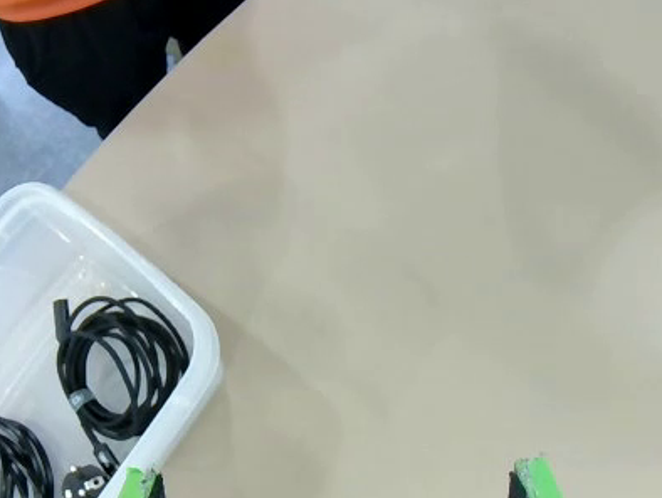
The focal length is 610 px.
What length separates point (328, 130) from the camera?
0.520 m

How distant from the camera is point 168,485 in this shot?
0.439 meters

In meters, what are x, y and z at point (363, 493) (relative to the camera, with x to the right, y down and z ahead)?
(0.024, 0.180, 0.425)

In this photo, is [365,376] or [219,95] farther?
[219,95]

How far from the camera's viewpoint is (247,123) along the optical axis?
0.531 m

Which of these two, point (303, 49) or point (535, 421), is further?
point (303, 49)

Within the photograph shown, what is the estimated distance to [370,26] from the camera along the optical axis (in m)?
0.553

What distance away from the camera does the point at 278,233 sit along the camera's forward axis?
496mm

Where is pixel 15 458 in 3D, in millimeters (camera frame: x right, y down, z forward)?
(-250, 158, 415)

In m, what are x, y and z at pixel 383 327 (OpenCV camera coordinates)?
(0.041, 0.060, 0.463)

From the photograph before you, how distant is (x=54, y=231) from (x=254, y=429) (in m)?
0.218

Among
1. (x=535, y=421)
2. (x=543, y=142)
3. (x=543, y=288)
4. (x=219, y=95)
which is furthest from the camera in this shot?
(x=219, y=95)

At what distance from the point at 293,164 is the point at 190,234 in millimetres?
104

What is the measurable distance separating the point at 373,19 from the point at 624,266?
0.318 m

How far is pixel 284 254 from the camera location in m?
0.489

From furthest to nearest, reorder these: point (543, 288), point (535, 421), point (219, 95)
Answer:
point (219, 95) > point (543, 288) > point (535, 421)

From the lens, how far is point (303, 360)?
18.15 inches

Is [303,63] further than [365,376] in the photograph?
Yes

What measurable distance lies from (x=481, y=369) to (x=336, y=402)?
11.3 centimetres

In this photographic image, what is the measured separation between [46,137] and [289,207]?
138.0 centimetres

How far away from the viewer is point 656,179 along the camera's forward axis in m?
0.481

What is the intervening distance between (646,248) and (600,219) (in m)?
0.046

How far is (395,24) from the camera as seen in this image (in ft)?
1.806
